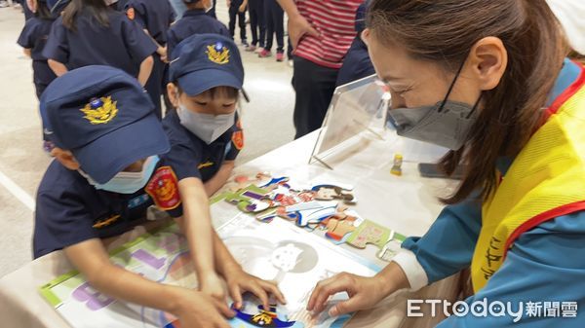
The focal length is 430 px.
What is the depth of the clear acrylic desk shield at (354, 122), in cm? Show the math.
Opposite edges: (367, 76), (333, 168)
True span ≈ 31.6 cm
Span in the image = √((367 - 333)² + (168 - 76)²) = 98 px
Distance from the camera = focal length × true span / span in the image = 430 × 31.6 / 98 = 138.7 cm
